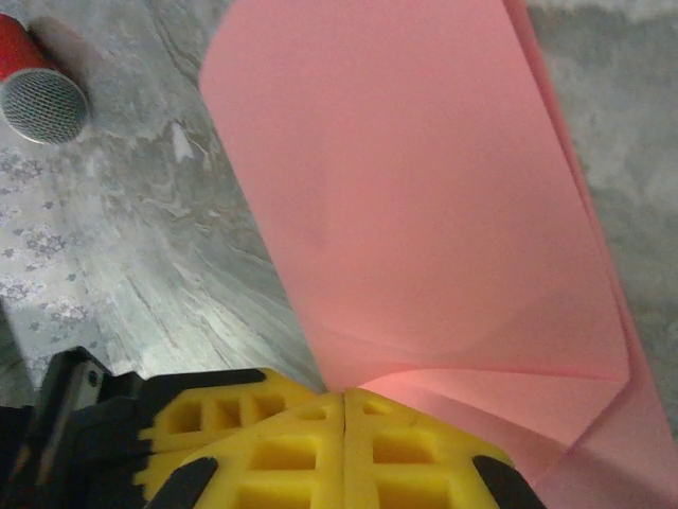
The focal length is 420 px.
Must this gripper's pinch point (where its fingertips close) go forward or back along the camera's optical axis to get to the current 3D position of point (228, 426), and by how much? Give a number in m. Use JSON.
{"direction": "forward", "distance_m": 0.034}

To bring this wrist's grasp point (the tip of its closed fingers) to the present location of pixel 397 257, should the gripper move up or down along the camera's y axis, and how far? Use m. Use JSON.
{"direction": "up", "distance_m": 0.035}

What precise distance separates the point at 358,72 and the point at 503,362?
2.85 inches

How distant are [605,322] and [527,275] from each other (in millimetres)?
15

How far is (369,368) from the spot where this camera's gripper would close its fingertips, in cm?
3.3

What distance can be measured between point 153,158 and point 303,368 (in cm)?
14.7

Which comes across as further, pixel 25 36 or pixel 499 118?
pixel 25 36

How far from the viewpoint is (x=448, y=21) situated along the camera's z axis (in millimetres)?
76

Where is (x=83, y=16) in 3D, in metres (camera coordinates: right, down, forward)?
(-0.159, -0.148, 0.254)

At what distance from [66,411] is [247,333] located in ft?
0.245

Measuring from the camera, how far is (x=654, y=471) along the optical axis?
70mm

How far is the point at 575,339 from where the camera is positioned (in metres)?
0.074

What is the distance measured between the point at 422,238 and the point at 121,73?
216mm

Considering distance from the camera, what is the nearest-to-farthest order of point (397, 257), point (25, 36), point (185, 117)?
point (397, 257), point (185, 117), point (25, 36)

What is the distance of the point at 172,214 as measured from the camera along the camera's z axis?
226mm

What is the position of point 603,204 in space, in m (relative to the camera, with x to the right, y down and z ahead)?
(0.042, -0.008, 0.065)

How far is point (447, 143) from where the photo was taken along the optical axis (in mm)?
83

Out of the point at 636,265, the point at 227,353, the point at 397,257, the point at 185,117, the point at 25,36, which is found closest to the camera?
the point at 636,265

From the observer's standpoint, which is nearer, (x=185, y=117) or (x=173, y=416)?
(x=173, y=416)

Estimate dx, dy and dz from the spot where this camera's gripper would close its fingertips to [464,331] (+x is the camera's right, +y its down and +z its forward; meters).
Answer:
(0.027, -0.018, -0.001)

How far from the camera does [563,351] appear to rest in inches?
3.01

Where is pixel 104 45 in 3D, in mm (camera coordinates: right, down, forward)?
(-137, -122, 238)

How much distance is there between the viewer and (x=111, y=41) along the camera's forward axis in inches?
8.90

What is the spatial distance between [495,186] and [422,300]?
0.112 feet

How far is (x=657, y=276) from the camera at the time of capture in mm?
62

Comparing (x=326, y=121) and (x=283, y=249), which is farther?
(x=283, y=249)

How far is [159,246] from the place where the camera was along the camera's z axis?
26.3 cm
